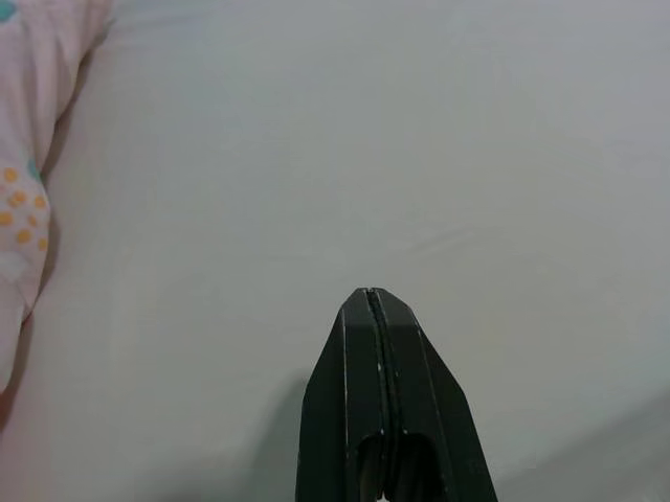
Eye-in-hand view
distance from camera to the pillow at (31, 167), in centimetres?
24.9 cm
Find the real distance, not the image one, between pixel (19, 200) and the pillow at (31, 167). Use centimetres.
3.3 cm
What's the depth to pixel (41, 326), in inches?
8.6 in
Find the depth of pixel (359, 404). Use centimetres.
6.8 cm
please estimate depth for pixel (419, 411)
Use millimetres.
68 mm
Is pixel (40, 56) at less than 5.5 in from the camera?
no
